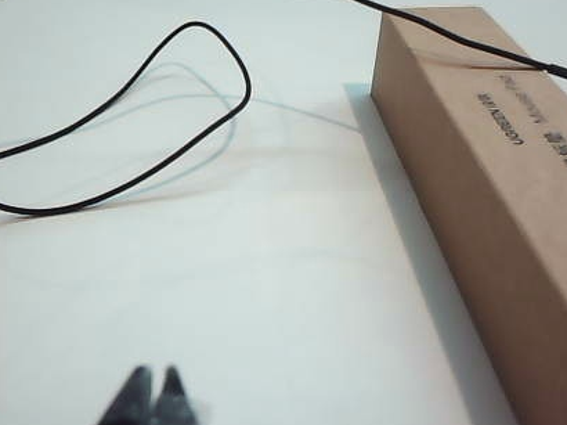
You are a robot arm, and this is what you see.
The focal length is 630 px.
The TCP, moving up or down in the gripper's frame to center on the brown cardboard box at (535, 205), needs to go 63 mm down.
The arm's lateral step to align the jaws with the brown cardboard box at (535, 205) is 132 mm to the right.
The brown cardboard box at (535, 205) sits 245 mm from the camera.
